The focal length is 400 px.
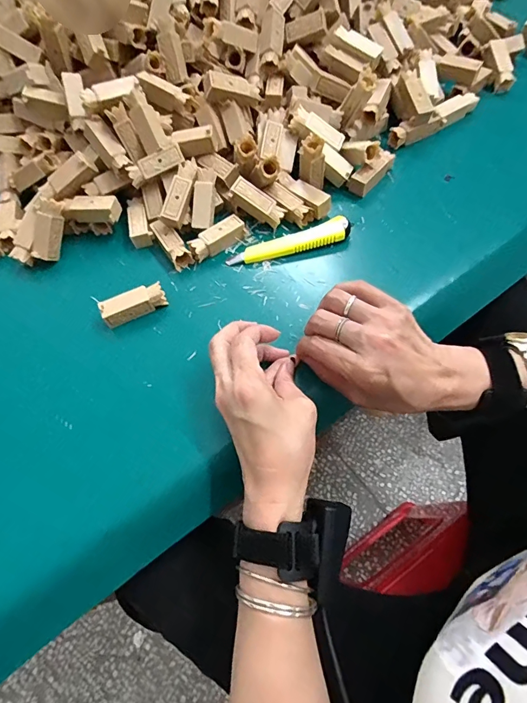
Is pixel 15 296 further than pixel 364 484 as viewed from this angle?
No

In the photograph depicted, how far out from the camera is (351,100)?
1.456 ft

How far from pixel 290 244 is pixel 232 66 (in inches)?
9.08

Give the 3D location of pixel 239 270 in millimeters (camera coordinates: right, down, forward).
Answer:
(-24, -83, 412)

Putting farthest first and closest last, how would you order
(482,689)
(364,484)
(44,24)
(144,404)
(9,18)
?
(364,484)
(9,18)
(44,24)
(144,404)
(482,689)

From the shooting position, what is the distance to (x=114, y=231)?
445 mm

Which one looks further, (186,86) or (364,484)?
(364,484)

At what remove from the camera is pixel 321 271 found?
0.40 m

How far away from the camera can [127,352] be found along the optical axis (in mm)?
372

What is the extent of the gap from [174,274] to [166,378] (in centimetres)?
11.9

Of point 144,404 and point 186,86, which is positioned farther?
point 186,86

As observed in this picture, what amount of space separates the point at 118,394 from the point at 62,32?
1.278 ft

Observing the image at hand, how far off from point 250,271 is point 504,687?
1.148 ft

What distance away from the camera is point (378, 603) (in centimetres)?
40.4

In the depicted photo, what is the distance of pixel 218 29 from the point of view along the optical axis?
0.43 meters

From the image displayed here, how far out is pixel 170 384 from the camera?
1.159 feet

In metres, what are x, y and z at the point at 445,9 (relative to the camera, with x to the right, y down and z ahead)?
(0.224, -0.420, 0.500)

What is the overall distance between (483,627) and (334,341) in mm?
192

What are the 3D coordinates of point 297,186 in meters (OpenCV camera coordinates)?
(0.036, -0.177, 0.433)

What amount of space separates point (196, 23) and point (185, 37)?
0.03 meters

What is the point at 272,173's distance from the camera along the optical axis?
412mm

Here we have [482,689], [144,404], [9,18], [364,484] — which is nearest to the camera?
[482,689]

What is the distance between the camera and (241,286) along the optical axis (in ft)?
1.31
